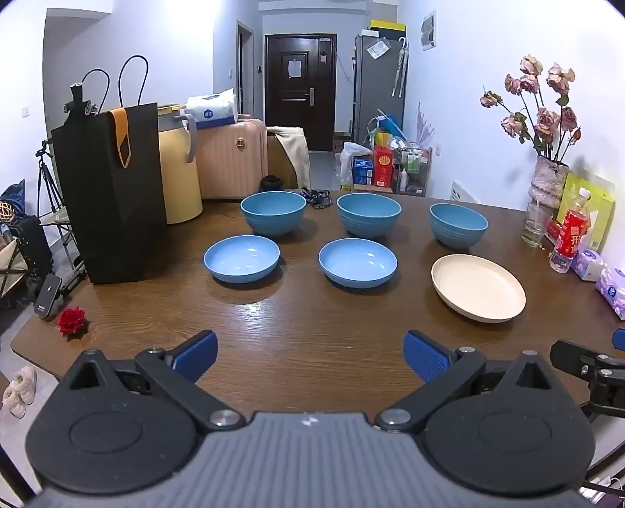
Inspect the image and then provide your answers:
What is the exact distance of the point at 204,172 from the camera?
2.614ft

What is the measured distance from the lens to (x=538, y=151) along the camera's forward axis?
2.280 ft

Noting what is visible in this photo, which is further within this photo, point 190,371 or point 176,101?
point 176,101

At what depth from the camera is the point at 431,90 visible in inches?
78.75

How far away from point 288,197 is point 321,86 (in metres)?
4.70

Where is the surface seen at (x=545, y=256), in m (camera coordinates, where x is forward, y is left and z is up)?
(0.621, -0.653, 0.011)

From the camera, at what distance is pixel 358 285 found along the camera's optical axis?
0.49 m

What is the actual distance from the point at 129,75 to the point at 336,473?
3.67 metres

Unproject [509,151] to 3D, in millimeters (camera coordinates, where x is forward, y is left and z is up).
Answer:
(1058, -917, 502)

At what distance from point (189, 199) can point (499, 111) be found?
144.2 cm

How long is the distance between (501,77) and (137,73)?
332.5cm

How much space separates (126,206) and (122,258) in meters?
0.10

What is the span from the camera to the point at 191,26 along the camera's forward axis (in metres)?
2.06

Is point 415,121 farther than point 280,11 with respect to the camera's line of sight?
No

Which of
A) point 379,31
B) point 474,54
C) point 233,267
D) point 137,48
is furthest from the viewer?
point 379,31

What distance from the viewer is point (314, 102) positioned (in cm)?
458.6

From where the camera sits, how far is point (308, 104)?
4.61 meters

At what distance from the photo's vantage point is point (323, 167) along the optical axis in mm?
4093

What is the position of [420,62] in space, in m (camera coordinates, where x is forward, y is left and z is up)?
(2.165, -1.034, 1.874)

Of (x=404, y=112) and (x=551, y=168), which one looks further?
(x=404, y=112)

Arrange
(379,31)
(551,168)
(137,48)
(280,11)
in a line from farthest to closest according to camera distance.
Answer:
(280,11)
(379,31)
(137,48)
(551,168)

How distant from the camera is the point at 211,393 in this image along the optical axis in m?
0.32

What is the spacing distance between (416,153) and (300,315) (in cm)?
203.3
